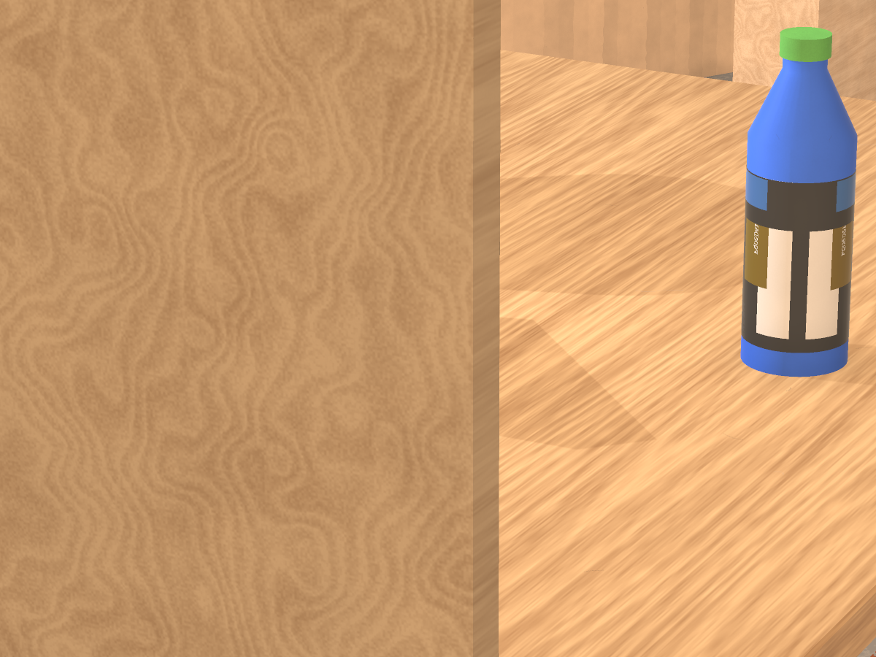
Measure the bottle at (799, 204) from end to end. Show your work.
Real size ≈ 20.5 cm
Endpoints: (793, 376), (806, 27)
Size in the image = √((806 - 793)² + (376 - 27)²) = 349 px
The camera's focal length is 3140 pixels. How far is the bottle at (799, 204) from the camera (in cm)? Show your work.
Distance from the camera = focal length · real size / size in the image = 3140 · 20.5 / 349 = 184.4 cm
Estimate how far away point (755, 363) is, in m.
1.858
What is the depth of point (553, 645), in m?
1.507
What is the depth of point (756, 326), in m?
1.850
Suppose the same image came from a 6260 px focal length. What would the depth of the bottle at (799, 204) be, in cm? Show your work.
Distance from the camera = focal length · real size / size in the image = 6260 · 20.5 / 349 = 367.7 cm
